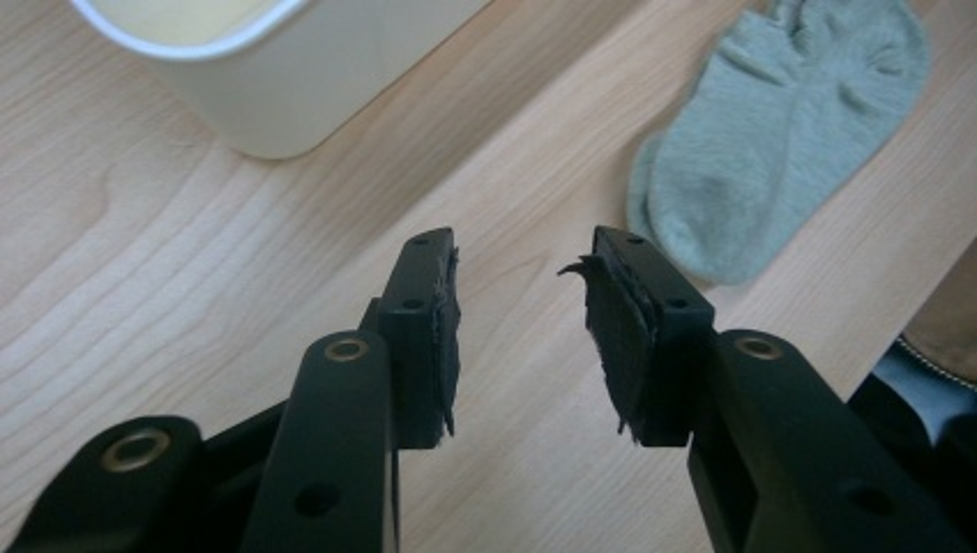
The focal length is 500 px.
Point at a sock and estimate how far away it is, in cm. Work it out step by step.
Pixel: (784, 139)
Edge pixels: (709, 58), (840, 185)
Size in the image = sqrt((840 - 709)^2 + (185 - 58)^2) = 182 px
Actual size ≈ 7.7 cm
Depth = focal length * actual size / size in the image = 500 * 7.7 / 182 = 21.2 cm
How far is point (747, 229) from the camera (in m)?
0.182
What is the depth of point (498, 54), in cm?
20.5
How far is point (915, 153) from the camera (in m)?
0.221
